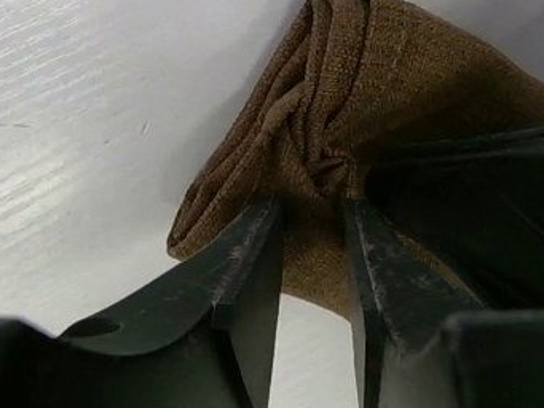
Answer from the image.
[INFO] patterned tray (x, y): patterned tray not visible
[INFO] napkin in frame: true
